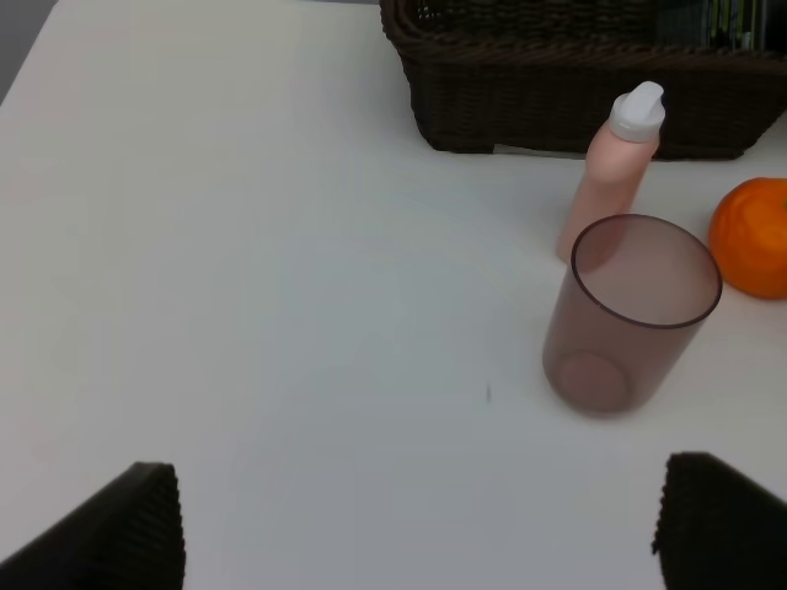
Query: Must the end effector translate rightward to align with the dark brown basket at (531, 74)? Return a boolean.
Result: true
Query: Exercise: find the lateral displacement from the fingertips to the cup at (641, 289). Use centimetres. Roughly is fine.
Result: 12 centimetres right
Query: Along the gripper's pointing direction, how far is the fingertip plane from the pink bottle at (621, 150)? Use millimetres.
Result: approximately 300 millimetres
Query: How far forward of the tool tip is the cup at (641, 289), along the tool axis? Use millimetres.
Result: approximately 249 millimetres
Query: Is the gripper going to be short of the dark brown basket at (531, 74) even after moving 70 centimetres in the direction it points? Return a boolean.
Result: false
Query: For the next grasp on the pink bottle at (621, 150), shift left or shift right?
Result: right
